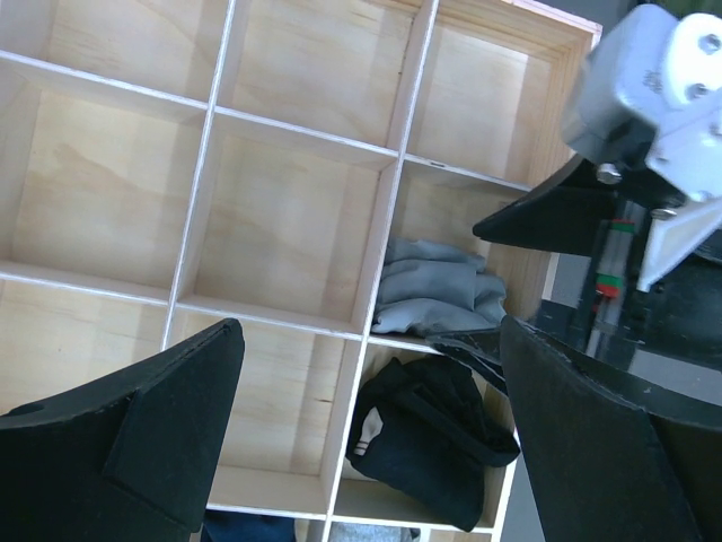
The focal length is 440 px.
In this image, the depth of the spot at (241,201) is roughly 287mm.
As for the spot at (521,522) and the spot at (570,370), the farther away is the spot at (521,522).
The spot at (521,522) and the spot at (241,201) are 316mm apart.
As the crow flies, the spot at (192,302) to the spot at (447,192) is 183mm.
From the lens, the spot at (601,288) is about 169mm away.
